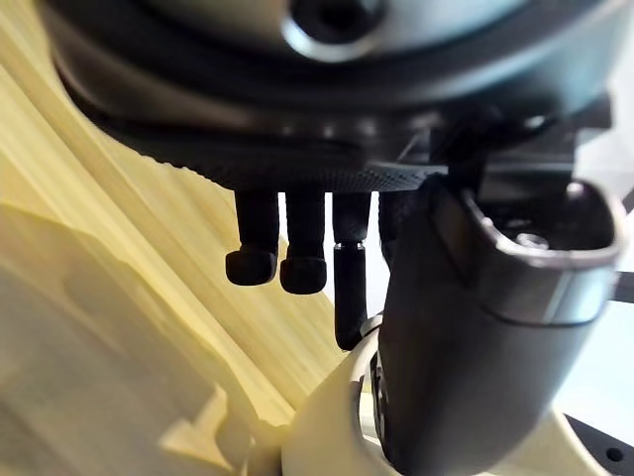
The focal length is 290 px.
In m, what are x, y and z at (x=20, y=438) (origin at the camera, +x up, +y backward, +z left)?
(-0.062, -0.096, 0.105)

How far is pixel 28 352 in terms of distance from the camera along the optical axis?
0.349 feet

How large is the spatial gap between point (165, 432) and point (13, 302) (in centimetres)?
8.1

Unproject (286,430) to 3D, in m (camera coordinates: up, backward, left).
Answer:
(-0.099, -0.166, 0.024)

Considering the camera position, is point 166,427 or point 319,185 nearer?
point 319,185

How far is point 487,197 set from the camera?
5.3cm

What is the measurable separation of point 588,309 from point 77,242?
0.626ft

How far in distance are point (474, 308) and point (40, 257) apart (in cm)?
16.5

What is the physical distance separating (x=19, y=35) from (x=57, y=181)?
0.09m

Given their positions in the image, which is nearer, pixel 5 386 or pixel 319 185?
pixel 319 185

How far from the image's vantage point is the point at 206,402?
0.16 metres

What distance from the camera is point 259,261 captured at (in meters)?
0.13

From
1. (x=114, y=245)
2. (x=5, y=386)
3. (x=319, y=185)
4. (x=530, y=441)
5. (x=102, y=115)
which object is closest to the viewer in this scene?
(x=102, y=115)

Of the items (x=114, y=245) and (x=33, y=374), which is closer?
(x=33, y=374)

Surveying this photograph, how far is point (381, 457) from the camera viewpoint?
0.09 m

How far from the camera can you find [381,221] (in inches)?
4.23

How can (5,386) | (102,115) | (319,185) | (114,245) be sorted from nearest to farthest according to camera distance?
(102,115), (319,185), (5,386), (114,245)

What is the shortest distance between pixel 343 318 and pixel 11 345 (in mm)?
124

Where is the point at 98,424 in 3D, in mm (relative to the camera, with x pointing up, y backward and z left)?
(-68, -116, 92)

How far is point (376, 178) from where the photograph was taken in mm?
71

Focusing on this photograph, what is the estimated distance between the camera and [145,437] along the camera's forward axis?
0.13m

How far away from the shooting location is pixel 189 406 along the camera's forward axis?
0.15 meters

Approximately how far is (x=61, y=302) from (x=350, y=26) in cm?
15.1
